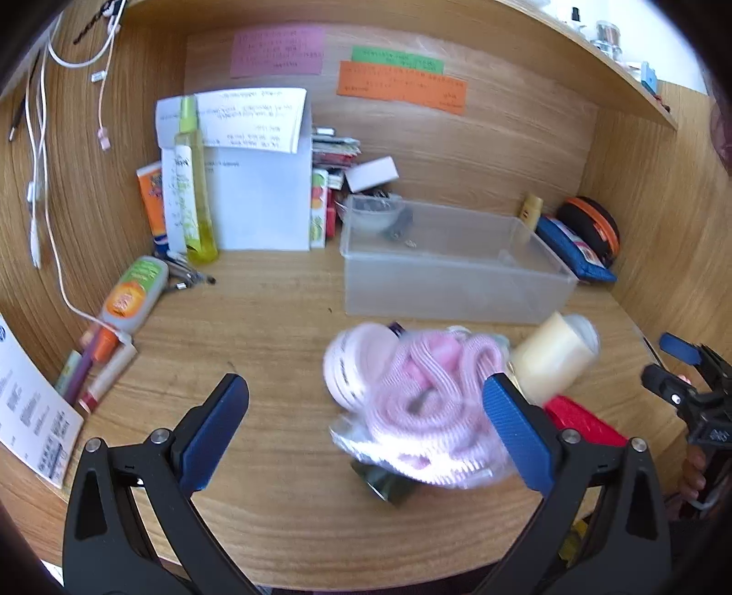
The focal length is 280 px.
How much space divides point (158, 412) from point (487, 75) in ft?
2.029

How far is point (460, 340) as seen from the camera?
0.179 metres

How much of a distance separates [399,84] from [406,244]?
264 mm

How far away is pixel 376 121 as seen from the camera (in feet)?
1.280

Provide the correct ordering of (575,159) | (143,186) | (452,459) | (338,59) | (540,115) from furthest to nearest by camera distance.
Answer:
(575,159)
(540,115)
(338,59)
(143,186)
(452,459)

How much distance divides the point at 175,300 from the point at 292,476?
9.19 inches

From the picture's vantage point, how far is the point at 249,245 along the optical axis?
1.199 feet

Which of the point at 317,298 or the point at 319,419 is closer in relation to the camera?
the point at 319,419

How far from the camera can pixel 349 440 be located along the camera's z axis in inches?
4.66

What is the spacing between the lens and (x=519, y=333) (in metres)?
0.288

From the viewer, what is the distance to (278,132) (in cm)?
24.1

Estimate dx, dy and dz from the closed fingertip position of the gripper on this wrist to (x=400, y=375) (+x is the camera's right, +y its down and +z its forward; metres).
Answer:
(0.020, 0.011, 0.027)

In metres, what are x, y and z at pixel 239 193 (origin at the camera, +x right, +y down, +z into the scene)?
(-0.163, -0.132, 0.321)

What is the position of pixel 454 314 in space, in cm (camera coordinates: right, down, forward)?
(9.4, 1.9, 28.6)

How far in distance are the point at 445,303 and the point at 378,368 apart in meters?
0.135

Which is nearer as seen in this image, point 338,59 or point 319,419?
point 319,419

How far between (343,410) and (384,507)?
80 mm

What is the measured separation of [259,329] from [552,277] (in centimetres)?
30.4

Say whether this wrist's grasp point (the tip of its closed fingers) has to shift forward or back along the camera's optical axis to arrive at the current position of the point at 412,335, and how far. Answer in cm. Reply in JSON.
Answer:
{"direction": "forward", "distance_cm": 5.8}

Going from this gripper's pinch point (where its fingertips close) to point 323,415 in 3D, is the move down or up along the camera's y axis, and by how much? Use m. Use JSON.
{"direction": "down", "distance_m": 0.054}

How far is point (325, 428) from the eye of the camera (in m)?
0.185

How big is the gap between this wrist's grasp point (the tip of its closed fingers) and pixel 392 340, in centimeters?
6.5

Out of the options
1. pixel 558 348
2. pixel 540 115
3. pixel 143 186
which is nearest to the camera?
pixel 558 348

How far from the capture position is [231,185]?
313mm

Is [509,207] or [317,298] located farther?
[509,207]

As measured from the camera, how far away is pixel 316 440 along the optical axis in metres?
0.177

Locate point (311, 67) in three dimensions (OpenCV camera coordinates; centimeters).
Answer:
(-8.3, -35.0, 32.0)
